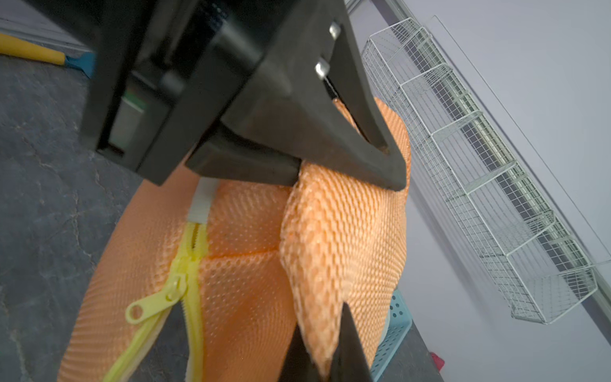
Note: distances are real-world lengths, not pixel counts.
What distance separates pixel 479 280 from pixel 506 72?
0.420m

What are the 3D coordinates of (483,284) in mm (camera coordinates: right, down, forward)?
(395, 191, 580)

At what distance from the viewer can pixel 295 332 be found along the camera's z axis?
0.082 metres

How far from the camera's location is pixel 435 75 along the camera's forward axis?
1.933 feet

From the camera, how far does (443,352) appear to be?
2.126ft

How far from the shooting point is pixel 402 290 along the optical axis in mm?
692

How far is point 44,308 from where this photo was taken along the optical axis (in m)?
0.289

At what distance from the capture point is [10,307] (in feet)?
0.905

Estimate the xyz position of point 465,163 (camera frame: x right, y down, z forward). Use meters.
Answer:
(0.355, -0.058, 0.565)

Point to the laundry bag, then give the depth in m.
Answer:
(242, 276), 0.114 m

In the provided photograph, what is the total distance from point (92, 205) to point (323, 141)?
0.390m

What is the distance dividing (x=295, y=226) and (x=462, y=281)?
663 mm

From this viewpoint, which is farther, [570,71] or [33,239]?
[570,71]

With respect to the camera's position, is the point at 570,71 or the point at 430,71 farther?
the point at 430,71

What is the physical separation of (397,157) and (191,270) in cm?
9.8

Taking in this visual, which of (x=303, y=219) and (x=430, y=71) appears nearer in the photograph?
(x=303, y=219)

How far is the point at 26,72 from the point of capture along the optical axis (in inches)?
14.58

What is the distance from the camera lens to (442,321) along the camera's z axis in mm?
641
